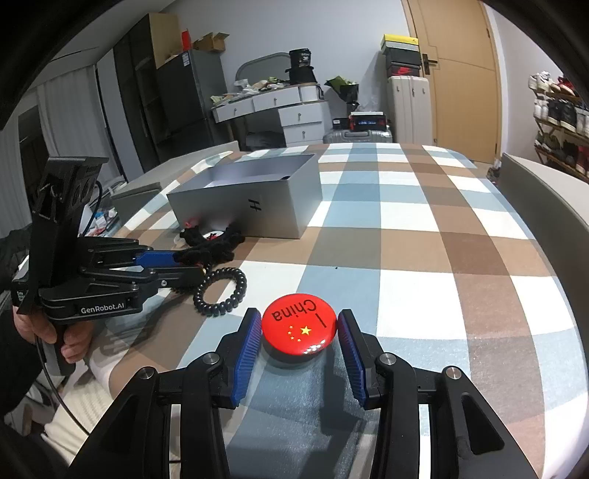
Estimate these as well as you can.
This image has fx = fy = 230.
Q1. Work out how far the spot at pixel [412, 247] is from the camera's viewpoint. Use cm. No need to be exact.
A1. 19

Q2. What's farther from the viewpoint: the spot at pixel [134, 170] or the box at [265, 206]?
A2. spot at pixel [134, 170]

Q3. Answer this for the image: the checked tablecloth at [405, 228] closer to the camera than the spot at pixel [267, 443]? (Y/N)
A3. N

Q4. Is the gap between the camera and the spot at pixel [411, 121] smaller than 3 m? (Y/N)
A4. Y

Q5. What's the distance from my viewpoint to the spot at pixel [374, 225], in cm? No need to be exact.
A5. 23

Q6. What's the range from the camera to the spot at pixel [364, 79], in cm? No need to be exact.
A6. 152

